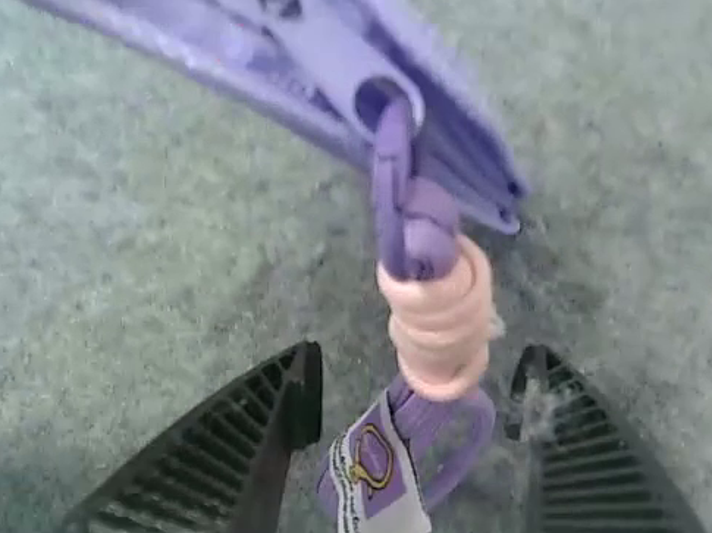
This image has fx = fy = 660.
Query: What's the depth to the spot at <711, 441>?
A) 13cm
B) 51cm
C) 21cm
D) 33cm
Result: C)
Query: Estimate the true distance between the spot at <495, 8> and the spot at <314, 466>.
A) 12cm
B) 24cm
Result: B)
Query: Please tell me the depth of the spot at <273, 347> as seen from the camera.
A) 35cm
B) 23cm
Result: B)
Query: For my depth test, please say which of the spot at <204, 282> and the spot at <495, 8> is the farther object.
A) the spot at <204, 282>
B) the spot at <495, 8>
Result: B)
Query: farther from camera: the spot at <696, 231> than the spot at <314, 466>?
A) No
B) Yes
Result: B)
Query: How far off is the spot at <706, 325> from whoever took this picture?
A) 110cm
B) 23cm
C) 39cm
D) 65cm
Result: B)
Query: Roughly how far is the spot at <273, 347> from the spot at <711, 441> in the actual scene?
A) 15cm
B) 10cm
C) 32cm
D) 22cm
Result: A)
